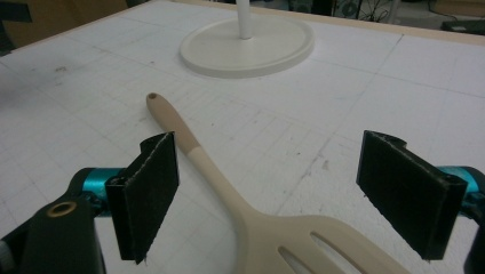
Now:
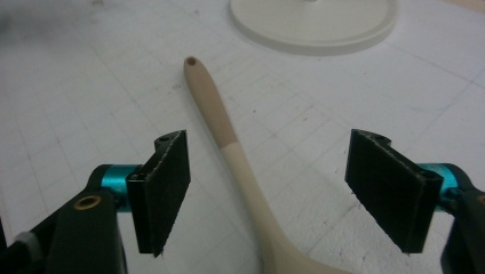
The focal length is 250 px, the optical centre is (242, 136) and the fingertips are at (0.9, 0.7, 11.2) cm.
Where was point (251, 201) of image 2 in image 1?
[219, 189]
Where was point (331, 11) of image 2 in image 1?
[263, 43]
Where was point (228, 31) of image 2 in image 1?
[181, 71]
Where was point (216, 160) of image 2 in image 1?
[184, 165]
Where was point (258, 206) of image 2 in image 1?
[226, 191]
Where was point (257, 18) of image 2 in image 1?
[205, 58]
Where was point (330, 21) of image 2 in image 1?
[263, 49]
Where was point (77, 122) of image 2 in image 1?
[51, 164]
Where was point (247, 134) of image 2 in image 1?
[209, 142]
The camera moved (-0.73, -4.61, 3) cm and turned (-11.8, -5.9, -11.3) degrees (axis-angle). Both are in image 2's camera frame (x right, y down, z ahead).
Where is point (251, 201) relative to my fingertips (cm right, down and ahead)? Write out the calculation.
Same point in image 1: (219, 189)
Lens distortion: small
With the camera's turn undone = (219, 189) rotated by (11.8, 5.9, 11.3) degrees = (240, 134)
Parallax in y = 134 - 201 = -67 px
Pixels from centre = 134 - 136 = -2 px
Depth = (focal length · move down - pixels from centre · move ahead) / parallax = (250 · (-4.61) - (-2) · 3) / (-67) = (-1152.5 - (-6)) / (-67) = -1146.5 / (-67) = 17.1 cm
Right of the camera = (x - centre x) · depth / focal length = (251 - 242) · 17.1 / 250 = 0.6 cm
Down from the camera = (y - centre y) · depth / focal length = (201 - 136) · 17.1 / 250 = 4.4 cm
Offset = (right, down, depth) - fingertips = (0.6, 4.4, 17.1) - (0.9, 0.7, 11.2) = (-0.3, 3.7, 5.9) cm
Would closing now pinch that exact spot? no
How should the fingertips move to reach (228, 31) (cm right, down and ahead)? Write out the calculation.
Same point in image 1: (181, 71)
Lens distortion: small
With the camera's turn undone = (181, 71) rotated by (11.8, 5.9, 11.3) degrees = (224, 5)
Parallax in y = 5 - 31 = -26 px
Pixels from centre = 5 - 136 = -131 px
Depth = (focal length · move down - pixels from centre · move ahead) / parallax = (250 · (-4.61) - (-131) · 3) / (-26) = (-1152.5 - (-393)) / (-26) = -759.5 / (-26) = 29.2 cm
Right of the camera ≈ -1.6 cm
Down from the camera ≈ -12.4 cm
Offset = (right, down, depth) - fingertips = (-1.6, -12.4, 29.2) - (0.9, 0.7, 11.2) = (-2.5, -13.1, 18.0) cm
Would closing now pinch that exact spot? no
